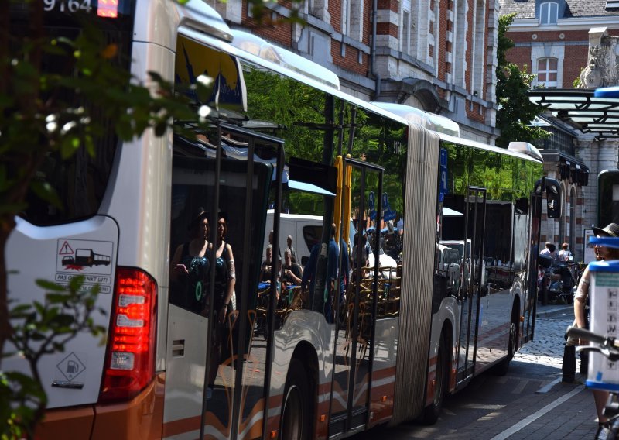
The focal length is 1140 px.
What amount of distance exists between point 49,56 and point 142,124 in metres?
3.01

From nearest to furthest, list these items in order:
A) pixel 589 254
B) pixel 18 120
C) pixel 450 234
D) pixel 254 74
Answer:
pixel 18 120 → pixel 254 74 → pixel 450 234 → pixel 589 254

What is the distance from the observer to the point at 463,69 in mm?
43312

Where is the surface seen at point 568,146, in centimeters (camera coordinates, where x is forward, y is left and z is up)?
(6556, -1492, 426)

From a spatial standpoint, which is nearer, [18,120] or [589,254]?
[18,120]

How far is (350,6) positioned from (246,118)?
26.0 metres

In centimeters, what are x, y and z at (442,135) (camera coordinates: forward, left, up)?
(1139, -134, 84)

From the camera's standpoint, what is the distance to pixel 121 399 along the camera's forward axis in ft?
16.3

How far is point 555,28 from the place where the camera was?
250 ft

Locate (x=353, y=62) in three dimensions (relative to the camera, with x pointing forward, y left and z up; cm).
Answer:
(3095, -121, 428)

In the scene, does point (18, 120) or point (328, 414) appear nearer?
point (18, 120)

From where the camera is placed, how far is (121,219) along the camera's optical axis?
5.04 meters

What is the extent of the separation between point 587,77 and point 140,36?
51.6 meters

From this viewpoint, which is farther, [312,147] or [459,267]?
[459,267]

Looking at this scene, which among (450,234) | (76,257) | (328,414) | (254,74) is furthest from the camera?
(450,234)

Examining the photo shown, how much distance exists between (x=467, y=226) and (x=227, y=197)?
6.68 metres

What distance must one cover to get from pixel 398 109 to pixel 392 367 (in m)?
2.94

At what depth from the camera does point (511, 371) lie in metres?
16.2

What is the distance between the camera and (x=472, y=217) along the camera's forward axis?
40.8 ft

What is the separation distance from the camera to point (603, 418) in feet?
24.2

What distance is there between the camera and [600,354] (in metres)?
5.82

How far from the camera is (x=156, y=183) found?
514 centimetres

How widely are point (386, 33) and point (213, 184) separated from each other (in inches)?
1094
